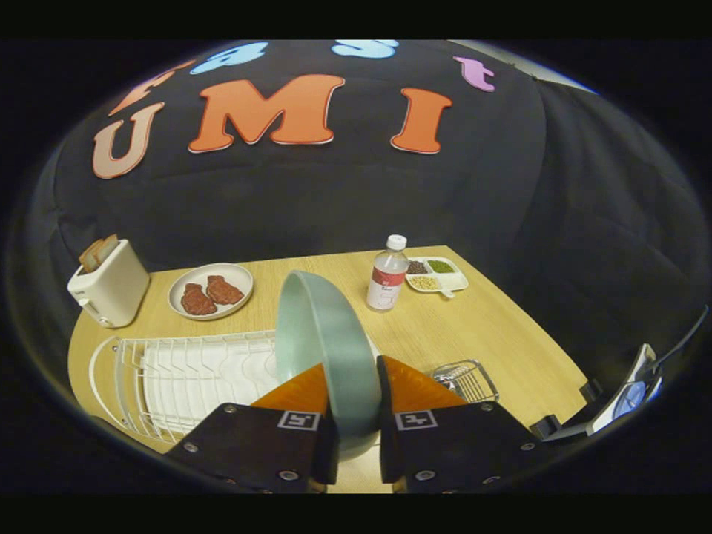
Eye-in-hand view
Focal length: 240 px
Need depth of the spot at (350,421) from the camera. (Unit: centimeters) 8.0 centimeters.
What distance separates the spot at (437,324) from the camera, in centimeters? 45.4 centimeters.
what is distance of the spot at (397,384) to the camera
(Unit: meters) 0.100 meters.
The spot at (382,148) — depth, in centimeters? 57.8 centimeters.
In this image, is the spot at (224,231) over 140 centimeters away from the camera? No.
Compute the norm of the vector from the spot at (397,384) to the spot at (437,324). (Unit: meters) 0.388 meters.
